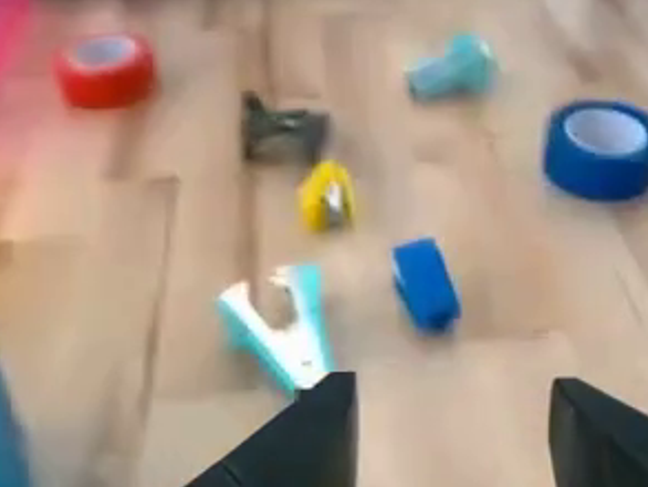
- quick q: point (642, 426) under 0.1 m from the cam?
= Yep
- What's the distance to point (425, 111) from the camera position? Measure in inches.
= 16.5
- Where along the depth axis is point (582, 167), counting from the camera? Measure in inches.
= 13.6
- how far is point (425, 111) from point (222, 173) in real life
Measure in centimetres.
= 12.4
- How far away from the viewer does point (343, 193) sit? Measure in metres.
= 0.356
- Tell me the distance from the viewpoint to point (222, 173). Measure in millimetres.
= 388
